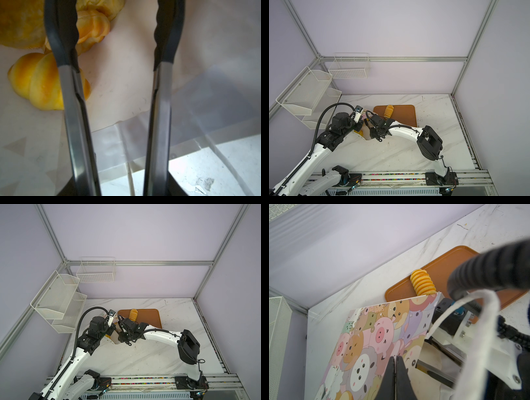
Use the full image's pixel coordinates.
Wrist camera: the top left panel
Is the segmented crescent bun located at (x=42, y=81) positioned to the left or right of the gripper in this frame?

left

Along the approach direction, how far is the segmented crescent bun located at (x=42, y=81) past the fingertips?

7.0 cm

